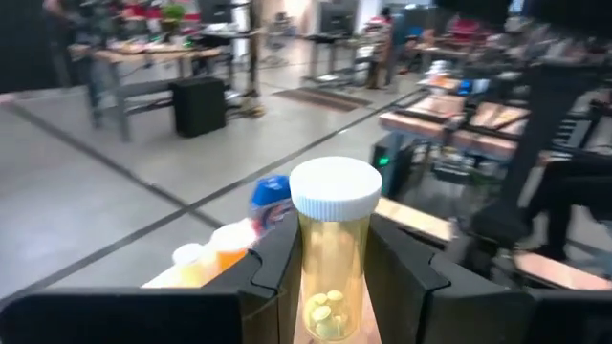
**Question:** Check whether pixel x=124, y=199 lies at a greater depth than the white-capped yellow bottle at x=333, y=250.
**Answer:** Yes

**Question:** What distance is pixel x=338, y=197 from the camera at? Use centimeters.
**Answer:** 8.1 centimeters

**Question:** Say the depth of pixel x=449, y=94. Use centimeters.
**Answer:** 189.7 centimeters

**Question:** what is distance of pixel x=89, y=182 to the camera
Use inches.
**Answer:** 92.6 inches

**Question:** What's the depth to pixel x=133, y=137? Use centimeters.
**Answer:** 314.2 centimeters

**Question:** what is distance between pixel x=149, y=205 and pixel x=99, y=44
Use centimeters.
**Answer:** 195.9 centimeters

